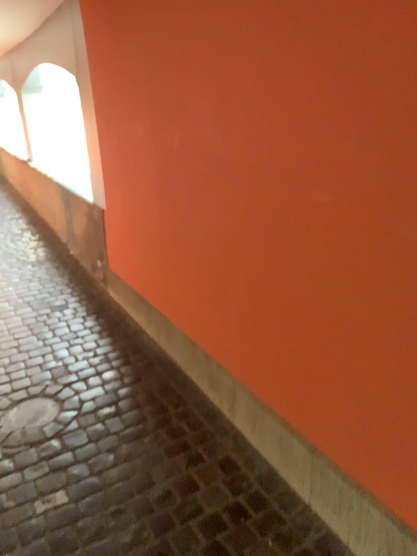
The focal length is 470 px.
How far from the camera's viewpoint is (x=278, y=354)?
1.68m

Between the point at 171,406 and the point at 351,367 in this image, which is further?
the point at 171,406

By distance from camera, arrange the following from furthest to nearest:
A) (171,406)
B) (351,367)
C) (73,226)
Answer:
(73,226)
(171,406)
(351,367)

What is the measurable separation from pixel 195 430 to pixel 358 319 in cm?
107

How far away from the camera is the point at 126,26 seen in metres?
2.24

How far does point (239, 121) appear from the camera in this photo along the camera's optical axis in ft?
5.24

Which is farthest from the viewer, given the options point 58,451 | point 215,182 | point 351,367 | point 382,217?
point 58,451

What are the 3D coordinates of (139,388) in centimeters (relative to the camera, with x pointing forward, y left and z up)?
(235, 35, -57)

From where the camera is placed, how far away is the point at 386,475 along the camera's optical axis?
4.30ft

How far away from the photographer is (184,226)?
2148 mm

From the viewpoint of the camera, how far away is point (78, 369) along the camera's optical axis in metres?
2.53

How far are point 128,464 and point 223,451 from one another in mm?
390

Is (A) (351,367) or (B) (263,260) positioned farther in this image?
(B) (263,260)

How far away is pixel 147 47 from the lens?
209cm

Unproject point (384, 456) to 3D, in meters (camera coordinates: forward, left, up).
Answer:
(1.31, -0.49, -0.50)

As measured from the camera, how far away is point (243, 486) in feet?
5.77

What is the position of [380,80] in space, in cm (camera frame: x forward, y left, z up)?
(107, -39, 45)

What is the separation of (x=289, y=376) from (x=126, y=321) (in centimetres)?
161

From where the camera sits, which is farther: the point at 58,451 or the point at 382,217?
the point at 58,451

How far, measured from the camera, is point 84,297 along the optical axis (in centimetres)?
342

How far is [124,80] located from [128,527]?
80.5 inches

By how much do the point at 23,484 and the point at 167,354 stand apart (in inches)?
40.1

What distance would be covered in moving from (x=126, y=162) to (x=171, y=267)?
73 cm
